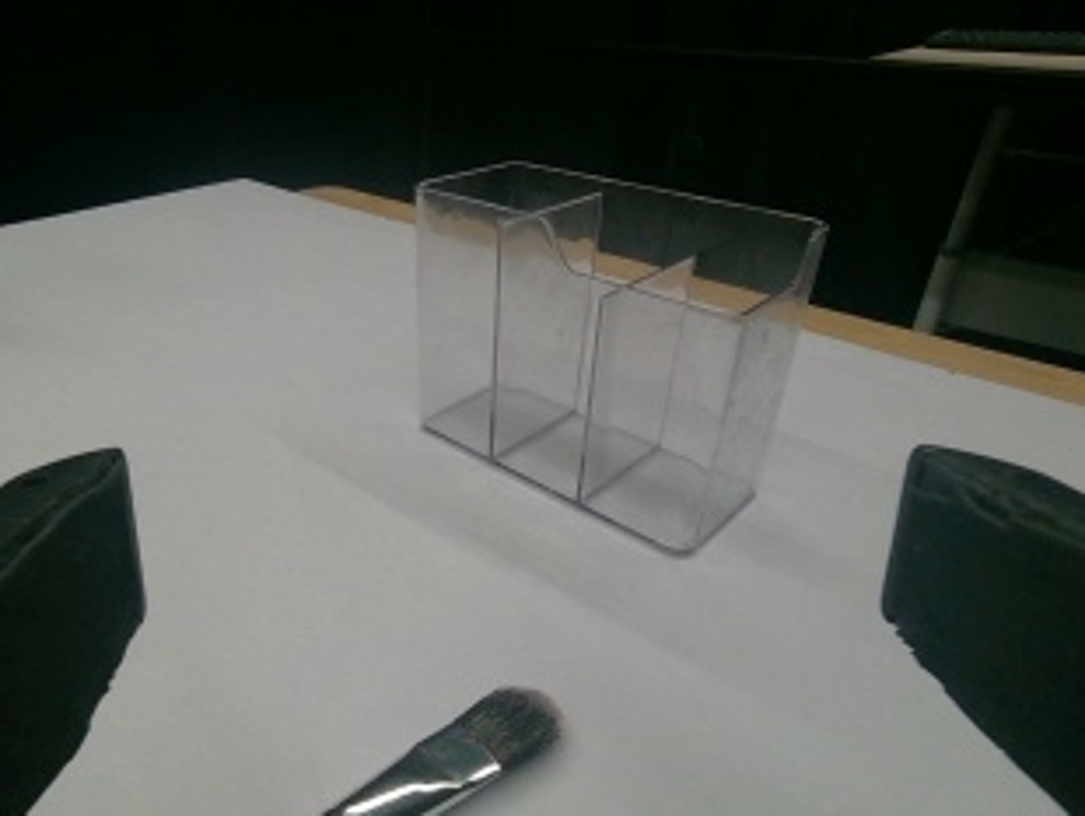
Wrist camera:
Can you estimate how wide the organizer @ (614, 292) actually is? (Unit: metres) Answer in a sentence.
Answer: The estimated width of the organizer @ (614, 292) is 0.129 m.
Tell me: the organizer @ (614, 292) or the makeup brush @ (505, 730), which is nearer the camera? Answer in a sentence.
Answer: Of the makeup brush @ (505, 730) and the organizer @ (614, 292), the one nearer the lens is the makeup brush.
